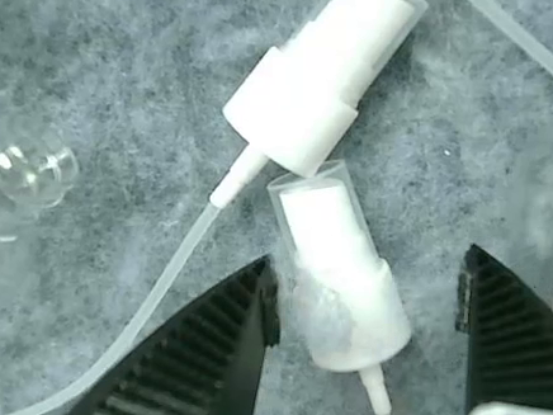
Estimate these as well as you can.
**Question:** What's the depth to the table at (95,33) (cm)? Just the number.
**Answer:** 12.6

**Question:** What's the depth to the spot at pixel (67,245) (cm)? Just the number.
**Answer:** 14.3

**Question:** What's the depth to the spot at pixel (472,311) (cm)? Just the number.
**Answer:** 10.8

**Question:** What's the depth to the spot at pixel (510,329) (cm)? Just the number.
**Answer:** 10.0

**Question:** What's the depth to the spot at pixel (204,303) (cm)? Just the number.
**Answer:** 11.4

